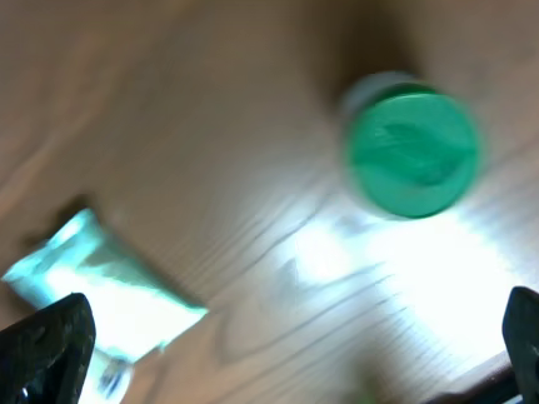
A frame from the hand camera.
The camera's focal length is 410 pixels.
Would you mind estimating how wide the green lid is in cm? Leave out the unit. Answer: 5.9
How far is the green lid from me, looking through this camera in cm? Leave out the unit. Answer: 19.0
